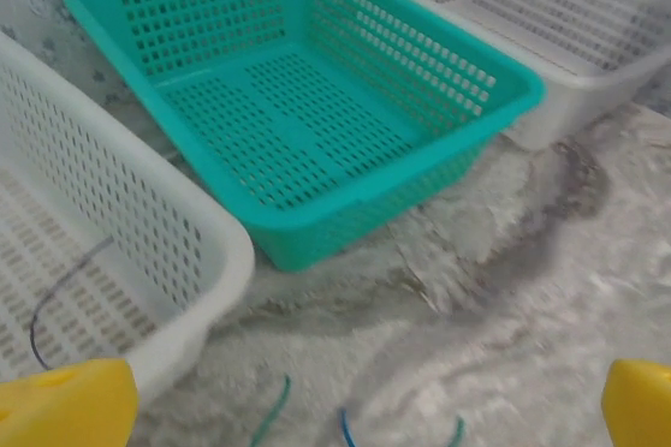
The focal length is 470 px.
how much left or right till im lined up with the white basket at (63, 179)
Use centimetres.
23 centimetres to the left or so.
How far are the pincers' tips from the teal basket at (322, 101)? Use centimetres.
I'd put it at 43 centimetres.
Distance the end effector must still advance to draw level with the white basket at (63, 179)? Use centimetres.
The white basket at (63, 179): 25 centimetres.
